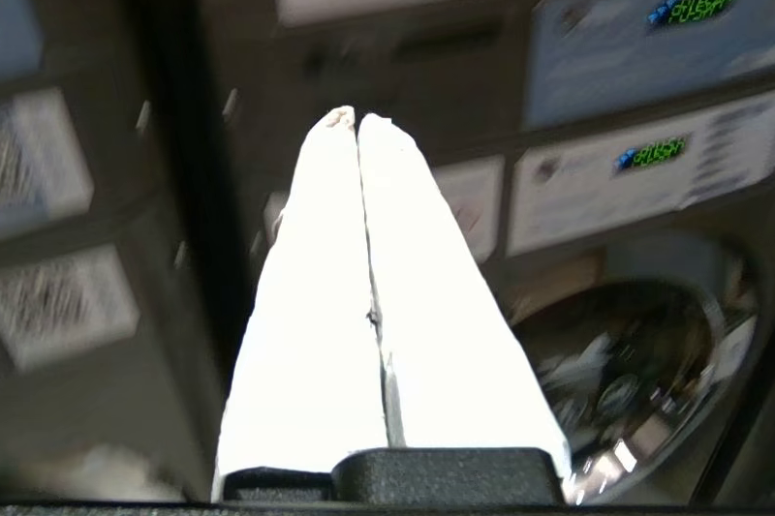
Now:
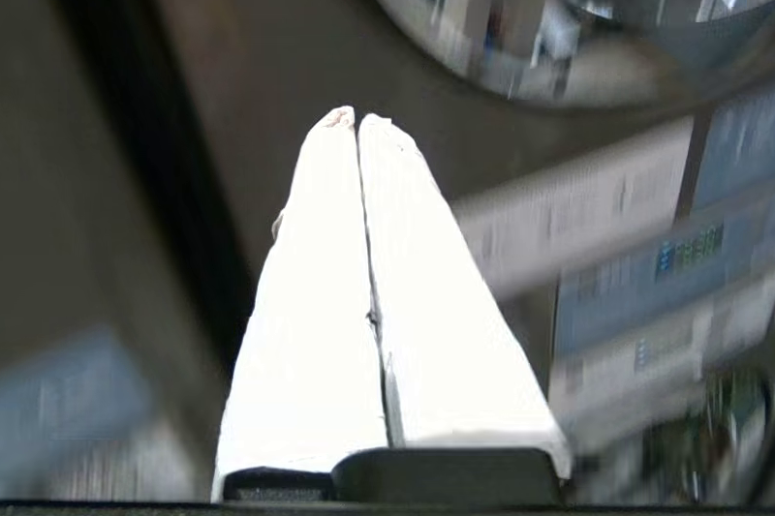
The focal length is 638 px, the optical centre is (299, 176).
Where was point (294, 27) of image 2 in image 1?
out of view
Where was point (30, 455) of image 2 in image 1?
out of view
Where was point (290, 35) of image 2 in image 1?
out of view
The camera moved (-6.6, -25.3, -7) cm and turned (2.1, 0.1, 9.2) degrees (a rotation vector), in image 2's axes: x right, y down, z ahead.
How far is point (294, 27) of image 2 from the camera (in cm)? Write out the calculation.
In image 1: out of view, so can't triangulate
Depth by eye ≈ 32.8 cm
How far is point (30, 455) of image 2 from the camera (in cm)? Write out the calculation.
In image 1: out of view, so can't triangulate
Depth by eye ≈ 40.2 cm
